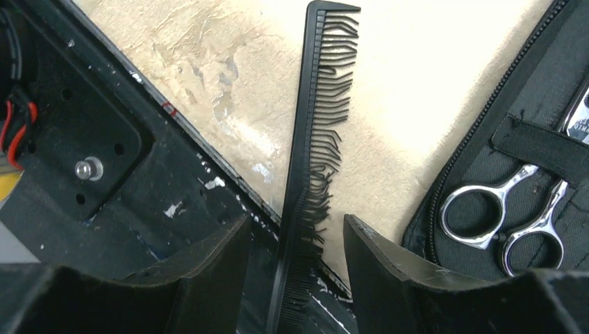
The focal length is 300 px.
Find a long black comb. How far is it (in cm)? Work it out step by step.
Position in the image: (330, 44)
Opposite edges: (289, 166), (336, 172)
Apparent span = sqrt((336 - 289)^2 + (172 - 166)^2) = 47 px
Real span ≈ 2.3 cm
Distance from the camera = focal length * real span / apparent span = 300 * 2.3 / 47 = 14.7 cm
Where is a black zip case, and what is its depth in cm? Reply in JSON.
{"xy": [514, 137], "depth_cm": 12.3}
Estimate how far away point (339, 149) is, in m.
0.147
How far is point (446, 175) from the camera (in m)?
0.129
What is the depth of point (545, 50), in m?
0.118
